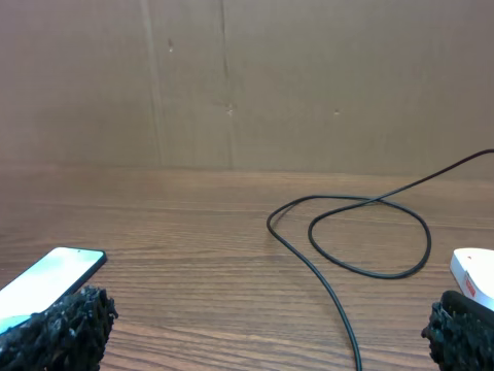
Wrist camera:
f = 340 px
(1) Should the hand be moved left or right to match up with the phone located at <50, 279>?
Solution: left
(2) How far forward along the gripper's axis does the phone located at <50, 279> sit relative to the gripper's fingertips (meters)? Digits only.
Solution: 0.214
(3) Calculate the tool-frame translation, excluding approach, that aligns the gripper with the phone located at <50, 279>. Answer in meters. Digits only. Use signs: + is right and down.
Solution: -0.250, 0.176
